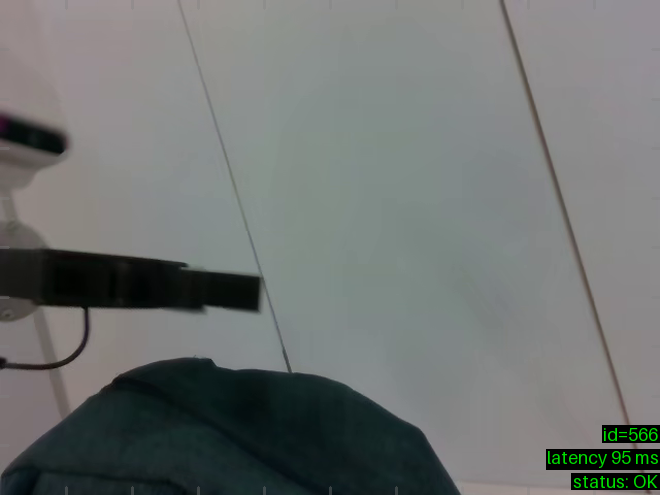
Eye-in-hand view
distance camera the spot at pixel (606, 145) 43.4 cm
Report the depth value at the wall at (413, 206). 54.8 cm
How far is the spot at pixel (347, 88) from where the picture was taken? 57.0 cm
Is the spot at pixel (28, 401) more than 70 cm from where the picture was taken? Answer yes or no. yes
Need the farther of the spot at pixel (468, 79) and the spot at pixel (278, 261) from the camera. the spot at pixel (278, 261)
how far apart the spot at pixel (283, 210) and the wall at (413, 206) 16.7 cm
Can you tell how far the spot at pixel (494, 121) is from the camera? 48.3 cm
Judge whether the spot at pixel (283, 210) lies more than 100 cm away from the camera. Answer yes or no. no
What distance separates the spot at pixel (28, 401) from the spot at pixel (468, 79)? 105.9 cm
